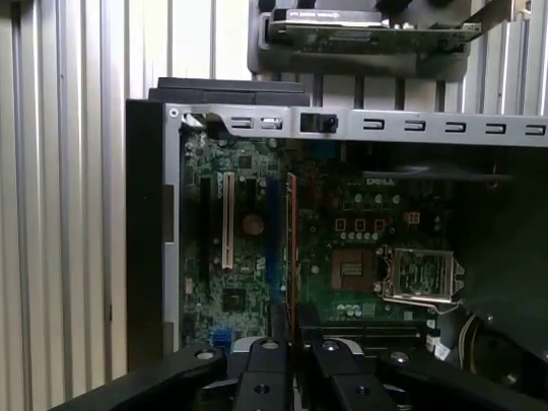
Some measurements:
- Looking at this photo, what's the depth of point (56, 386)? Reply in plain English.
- Maybe 39.2 cm.
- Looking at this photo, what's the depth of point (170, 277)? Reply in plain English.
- Maybe 21.9 cm.
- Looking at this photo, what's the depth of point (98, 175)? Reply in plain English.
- Maybe 36.9 cm.
